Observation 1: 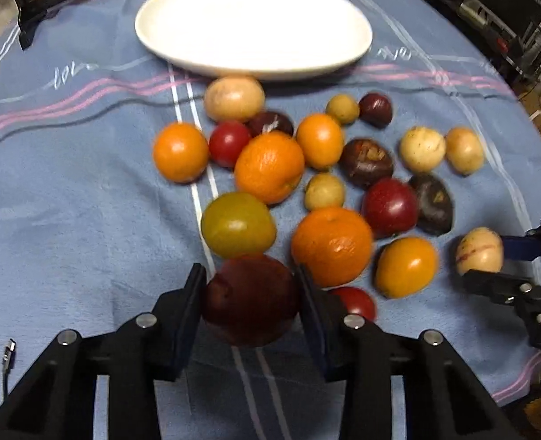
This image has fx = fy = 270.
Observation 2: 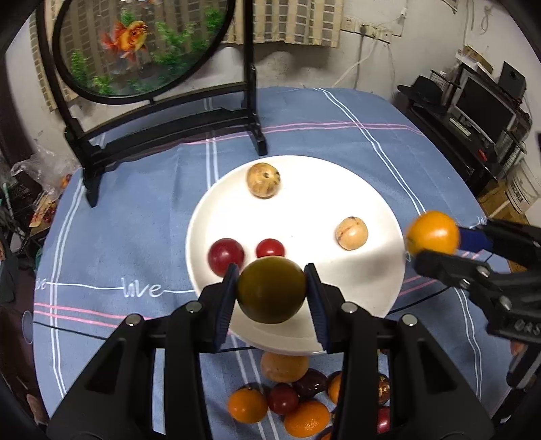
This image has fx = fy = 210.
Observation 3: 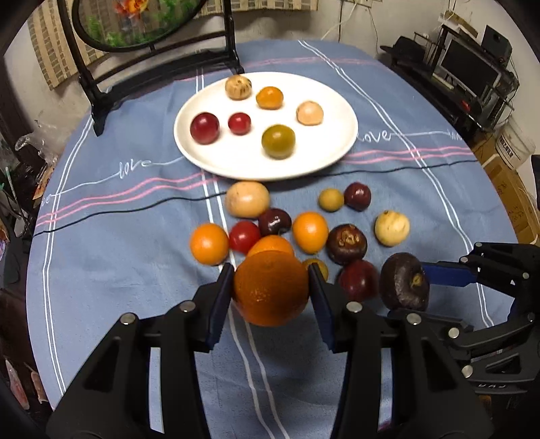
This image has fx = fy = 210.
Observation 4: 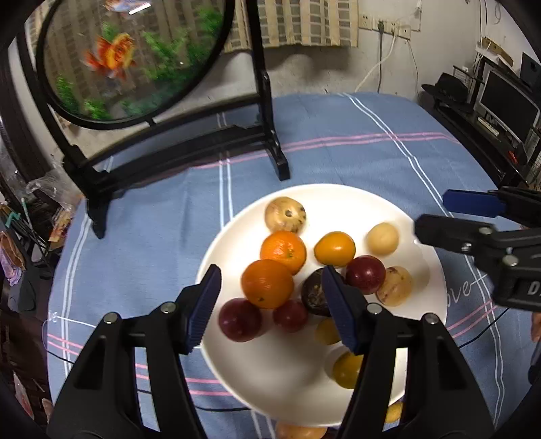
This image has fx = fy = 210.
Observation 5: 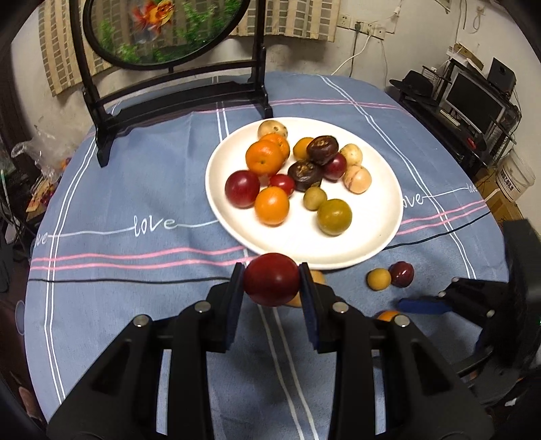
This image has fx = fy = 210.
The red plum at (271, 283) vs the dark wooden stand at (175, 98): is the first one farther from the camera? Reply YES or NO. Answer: NO.
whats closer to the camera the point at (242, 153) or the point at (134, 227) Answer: The point at (134, 227).
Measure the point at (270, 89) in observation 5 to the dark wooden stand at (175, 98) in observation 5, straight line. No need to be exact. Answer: 229 mm.
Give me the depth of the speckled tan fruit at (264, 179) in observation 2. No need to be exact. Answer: 263 mm.
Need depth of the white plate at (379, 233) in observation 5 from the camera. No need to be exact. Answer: 218 mm.
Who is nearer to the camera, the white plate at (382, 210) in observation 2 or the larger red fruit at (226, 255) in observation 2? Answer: The larger red fruit.
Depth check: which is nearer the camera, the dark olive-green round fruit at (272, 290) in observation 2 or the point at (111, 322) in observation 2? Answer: The dark olive-green round fruit at (272, 290) in observation 2.
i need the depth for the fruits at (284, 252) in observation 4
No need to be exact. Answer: 183 mm.
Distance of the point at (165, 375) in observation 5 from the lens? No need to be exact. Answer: 134 mm.
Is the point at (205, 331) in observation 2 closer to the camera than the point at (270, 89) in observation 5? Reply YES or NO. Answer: YES.
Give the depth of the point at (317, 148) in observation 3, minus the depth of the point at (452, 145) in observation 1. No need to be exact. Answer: 56 mm.
